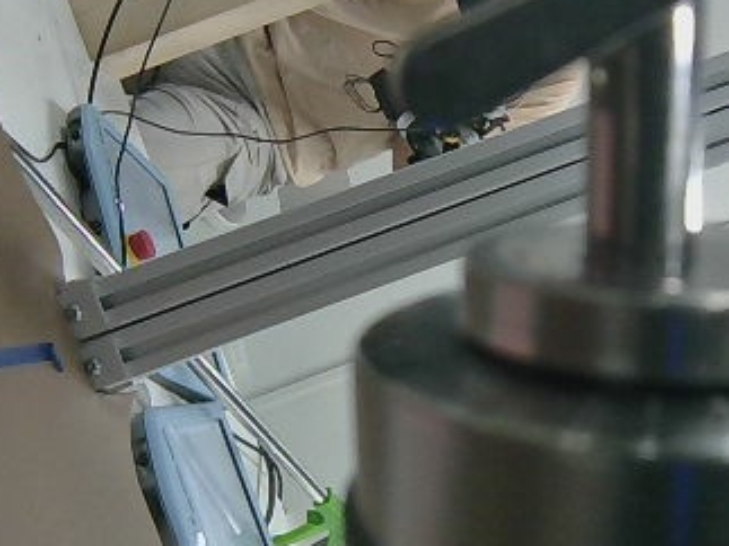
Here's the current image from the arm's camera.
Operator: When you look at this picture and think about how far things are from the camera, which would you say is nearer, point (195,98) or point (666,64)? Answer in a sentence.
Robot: Point (666,64) is closer to the camera.
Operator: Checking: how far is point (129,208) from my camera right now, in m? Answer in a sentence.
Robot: I'd say 1.106 metres.
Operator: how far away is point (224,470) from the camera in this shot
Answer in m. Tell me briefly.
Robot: 1.082 metres.
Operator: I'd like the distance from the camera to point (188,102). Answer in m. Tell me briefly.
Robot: Somewhere near 1.603 metres.
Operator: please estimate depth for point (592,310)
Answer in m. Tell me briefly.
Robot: 0.187 metres, roughly.
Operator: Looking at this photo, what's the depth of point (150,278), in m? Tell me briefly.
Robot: Around 0.629 metres.
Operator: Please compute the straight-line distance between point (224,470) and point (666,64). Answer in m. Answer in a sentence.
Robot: It's about 0.949 metres.
